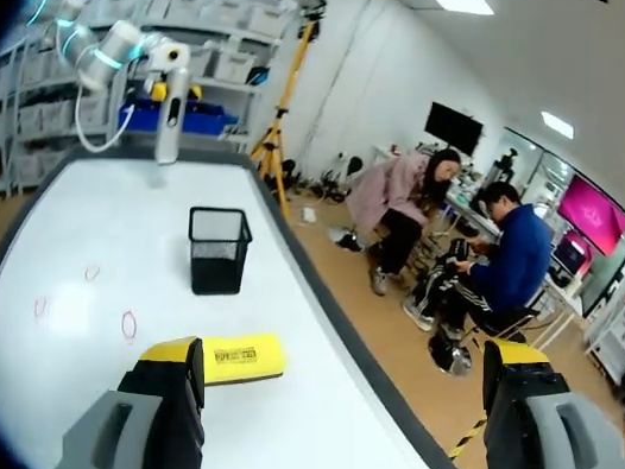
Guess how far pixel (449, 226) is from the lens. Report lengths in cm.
326 centimeters.
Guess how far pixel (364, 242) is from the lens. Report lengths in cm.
220 centimeters.
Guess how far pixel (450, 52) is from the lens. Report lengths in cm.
255 centimeters.
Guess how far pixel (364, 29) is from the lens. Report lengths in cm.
204 centimeters.
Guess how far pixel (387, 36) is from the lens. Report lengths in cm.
217 centimeters.
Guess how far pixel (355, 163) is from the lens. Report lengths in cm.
188 centimeters.
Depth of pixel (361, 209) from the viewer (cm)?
173 centimeters.
